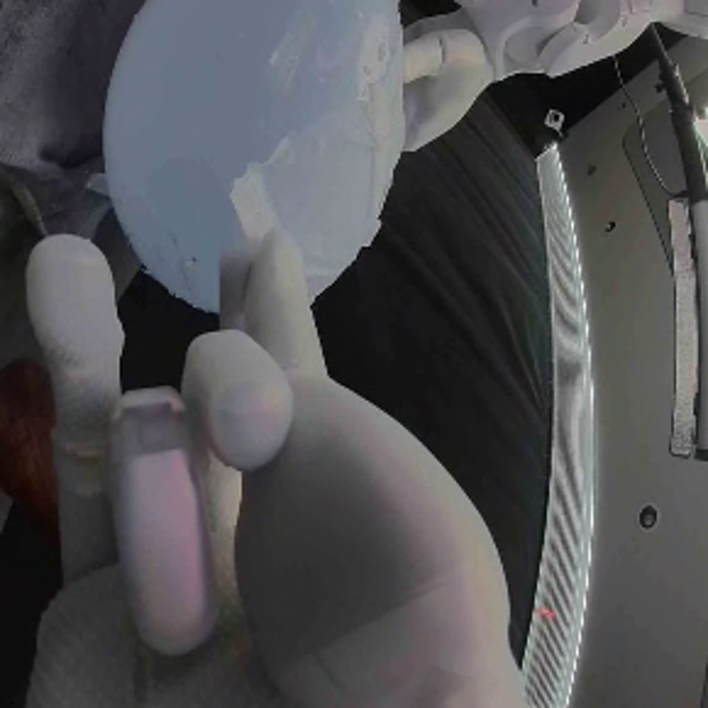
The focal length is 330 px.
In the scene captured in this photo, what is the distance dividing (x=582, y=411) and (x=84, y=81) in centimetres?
170.1

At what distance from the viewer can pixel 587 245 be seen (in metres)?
1.65

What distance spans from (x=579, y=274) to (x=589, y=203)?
0.45 meters

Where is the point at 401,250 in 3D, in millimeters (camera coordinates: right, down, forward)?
(160, -273, 1063)

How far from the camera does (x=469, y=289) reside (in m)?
1.22

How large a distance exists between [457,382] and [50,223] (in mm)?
1072

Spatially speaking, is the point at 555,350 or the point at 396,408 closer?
the point at 396,408

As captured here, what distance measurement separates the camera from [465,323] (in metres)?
1.16

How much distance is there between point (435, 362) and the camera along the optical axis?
3.357 ft

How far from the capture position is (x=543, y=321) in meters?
1.54

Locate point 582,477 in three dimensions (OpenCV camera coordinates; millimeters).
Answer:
(972, 405, 1184)

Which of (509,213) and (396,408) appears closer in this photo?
(396,408)

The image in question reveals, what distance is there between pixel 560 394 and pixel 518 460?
0.44 metres

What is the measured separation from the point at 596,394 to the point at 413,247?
3.358 ft

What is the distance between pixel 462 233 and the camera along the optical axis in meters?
1.30

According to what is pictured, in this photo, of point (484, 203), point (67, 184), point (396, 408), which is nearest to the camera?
point (67, 184)

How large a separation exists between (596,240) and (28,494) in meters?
2.25

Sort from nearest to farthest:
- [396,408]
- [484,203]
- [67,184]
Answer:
[67,184] → [396,408] → [484,203]

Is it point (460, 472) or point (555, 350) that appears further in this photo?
point (555, 350)

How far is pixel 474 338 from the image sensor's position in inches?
45.88

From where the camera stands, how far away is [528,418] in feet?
4.10

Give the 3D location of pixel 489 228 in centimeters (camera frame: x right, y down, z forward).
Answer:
(64.5, -46.8, 145.2)

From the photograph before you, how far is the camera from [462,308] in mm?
1168
